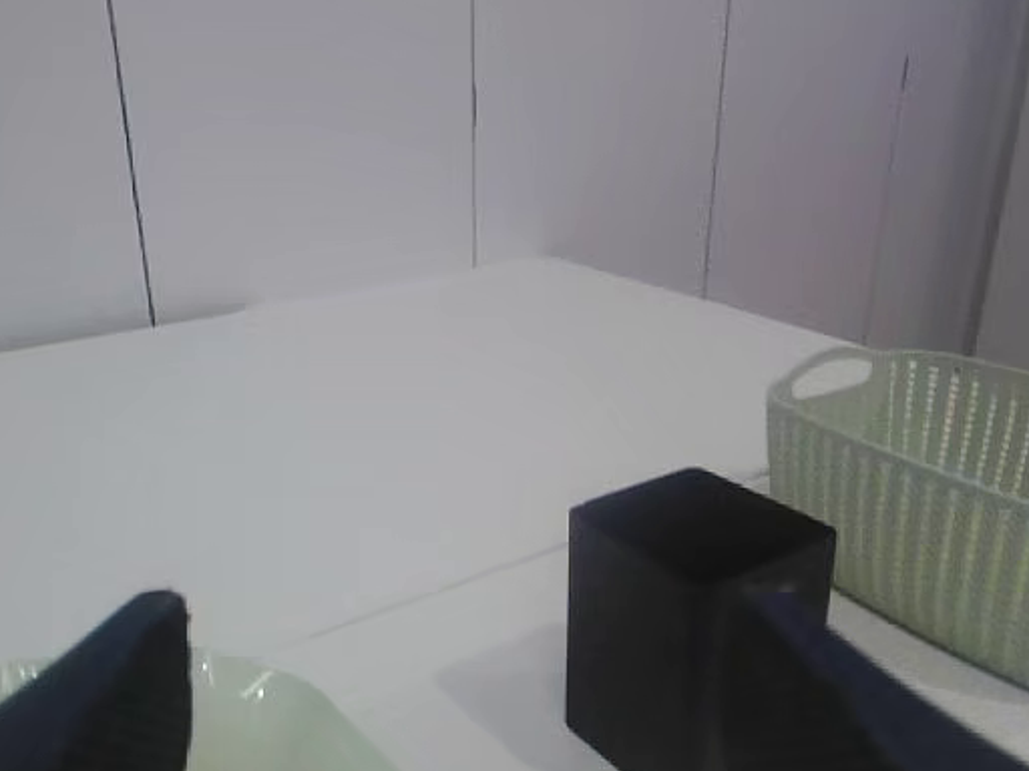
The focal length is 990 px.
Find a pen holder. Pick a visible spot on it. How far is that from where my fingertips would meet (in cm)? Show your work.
Where the fingertips would meet: at (457, 658), depth ≈ 12.0 cm
Pen holder: at (668, 551), depth ≈ 36.8 cm
Ahead = object depth − fingertip depth = 36.8 − 12.0 = 24.8 cm
Right of the fingertips ≈ 8.3 cm
Down from the fingertips ≈ 2.5 cm
Straight-line distance = √(ahead² + right² + down²) = √(24.8² + 8.3² + 2.5²) = 26.3 cm
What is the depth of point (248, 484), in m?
0.653
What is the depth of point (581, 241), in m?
1.285
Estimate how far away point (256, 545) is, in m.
0.578
